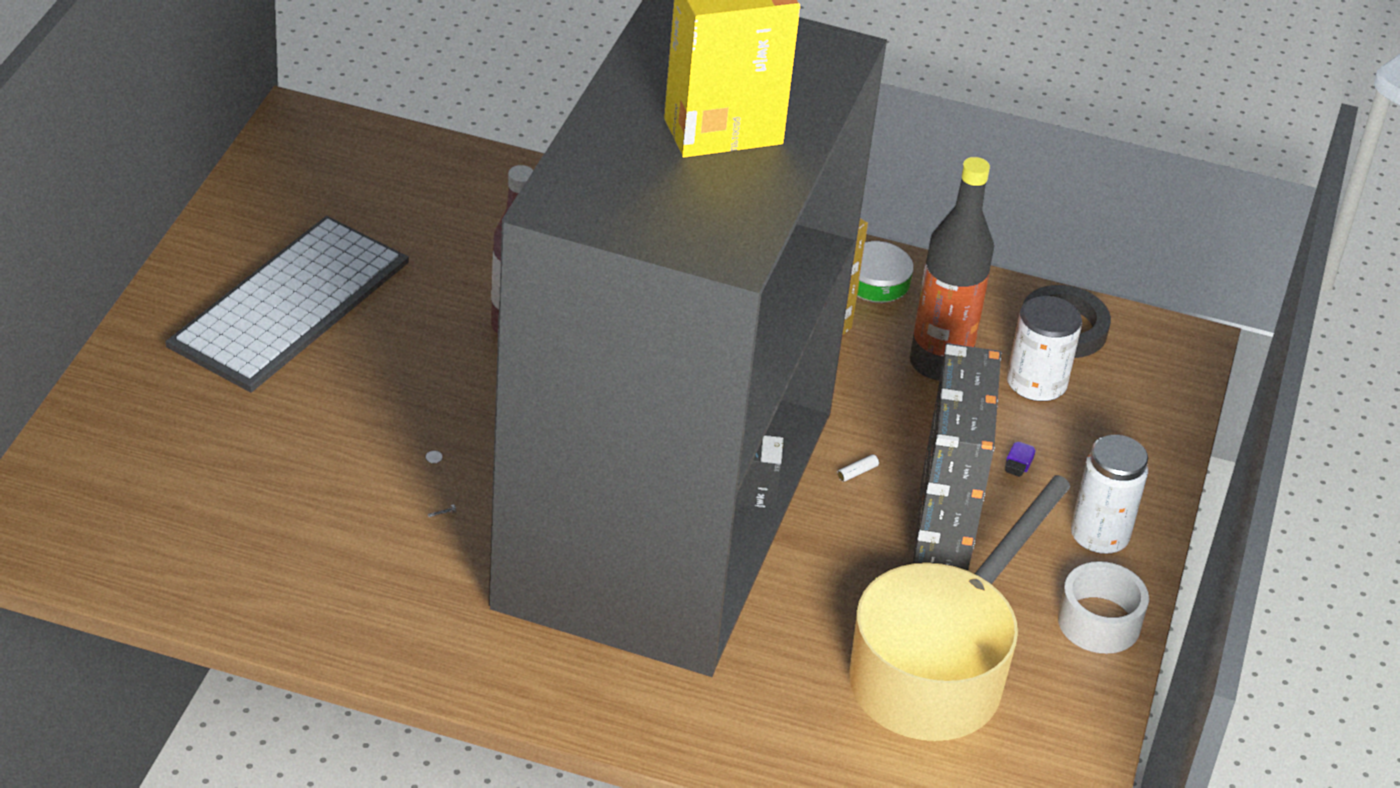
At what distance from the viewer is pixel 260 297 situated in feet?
10.696

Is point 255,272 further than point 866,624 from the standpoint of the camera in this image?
Yes

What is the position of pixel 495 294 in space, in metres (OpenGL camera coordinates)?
(-0.245, 0.119, -3.234)

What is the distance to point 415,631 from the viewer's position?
9.540 feet

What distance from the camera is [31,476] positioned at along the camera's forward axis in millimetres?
3034

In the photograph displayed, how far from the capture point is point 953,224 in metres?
3.136

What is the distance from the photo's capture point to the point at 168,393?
314.9 cm

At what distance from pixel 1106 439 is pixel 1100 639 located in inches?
9.08

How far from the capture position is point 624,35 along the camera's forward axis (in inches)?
110.75

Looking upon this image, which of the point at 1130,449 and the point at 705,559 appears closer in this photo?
the point at 705,559

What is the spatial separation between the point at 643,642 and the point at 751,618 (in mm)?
137

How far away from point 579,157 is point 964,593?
2.165ft

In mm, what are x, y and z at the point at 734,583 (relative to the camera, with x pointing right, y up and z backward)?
(38, -209, -2984)

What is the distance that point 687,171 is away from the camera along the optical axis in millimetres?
2653

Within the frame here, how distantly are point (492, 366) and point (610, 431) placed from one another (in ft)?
1.805

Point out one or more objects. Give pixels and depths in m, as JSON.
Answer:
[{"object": "can", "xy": [1044, 348], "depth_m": 3.196}, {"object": "box", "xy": [958, 456], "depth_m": 2.892}]

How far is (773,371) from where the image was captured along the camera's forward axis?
9.339 ft

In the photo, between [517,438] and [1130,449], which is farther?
[1130,449]
